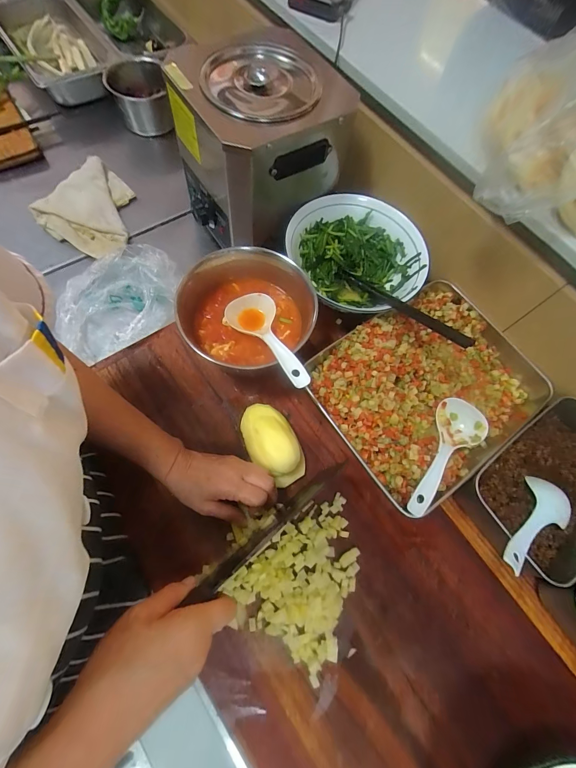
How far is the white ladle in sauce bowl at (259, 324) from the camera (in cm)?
41.3
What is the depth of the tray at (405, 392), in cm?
46.1
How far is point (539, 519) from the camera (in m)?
0.369
